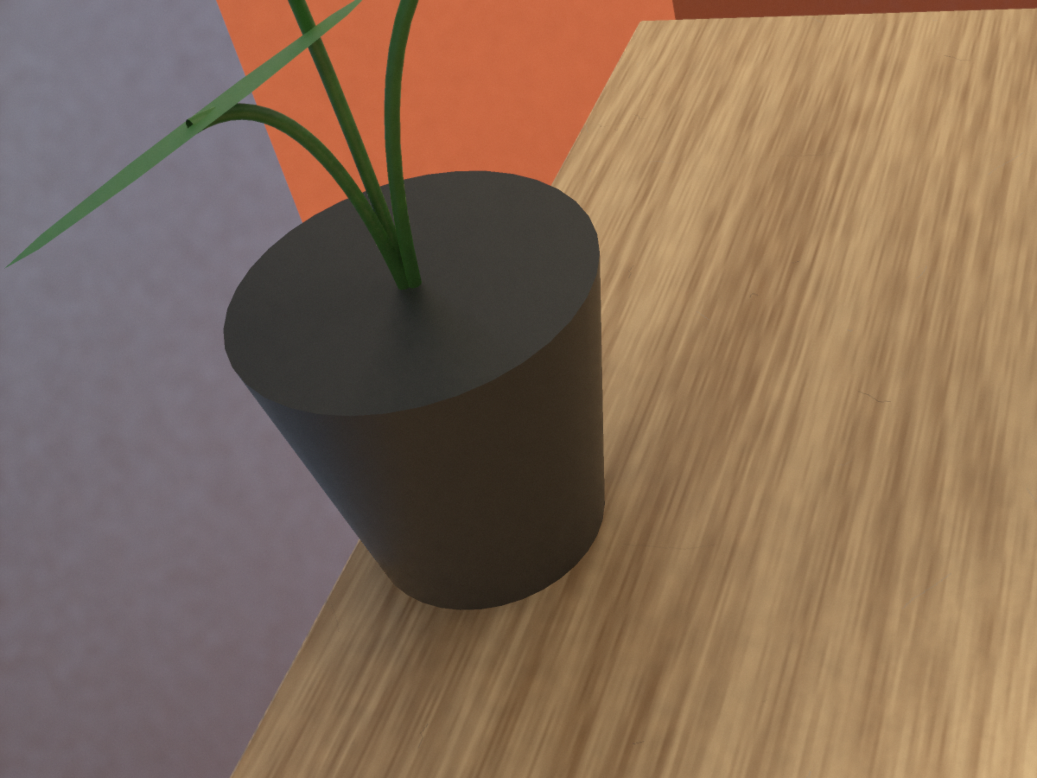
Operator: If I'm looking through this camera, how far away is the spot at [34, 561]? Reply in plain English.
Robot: The camera is separated from the spot at [34, 561] by 26.9 inches.
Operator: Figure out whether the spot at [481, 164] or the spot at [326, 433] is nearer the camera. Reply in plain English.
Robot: Looking at the spot at [326, 433] and the spot at [481, 164], what sits nearer the lens is the spot at [326, 433].
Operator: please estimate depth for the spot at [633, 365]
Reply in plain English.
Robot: The photo places the spot at [633, 365] at a depth of 19.8 inches.
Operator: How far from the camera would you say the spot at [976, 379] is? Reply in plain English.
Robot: The camera's distance to the spot at [976, 379] comes out to 18.1 inches.
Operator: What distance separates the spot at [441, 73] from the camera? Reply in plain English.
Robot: Looking through the camera, the spot at [441, 73] is about 90.3 inches away.
